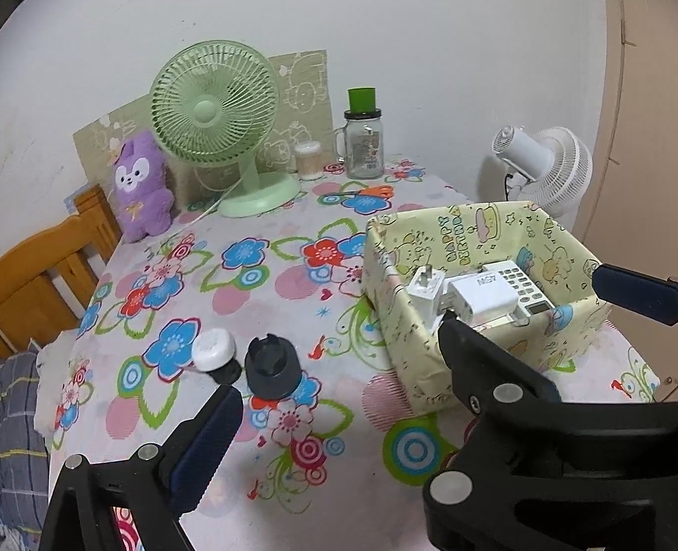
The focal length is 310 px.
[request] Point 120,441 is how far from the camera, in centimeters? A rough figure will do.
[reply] 22 cm
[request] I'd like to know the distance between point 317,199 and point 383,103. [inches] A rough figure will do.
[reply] 13 in
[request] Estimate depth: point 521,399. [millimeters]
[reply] 57 mm
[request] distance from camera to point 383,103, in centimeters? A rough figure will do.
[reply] 64 cm
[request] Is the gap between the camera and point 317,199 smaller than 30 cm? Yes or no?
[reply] No
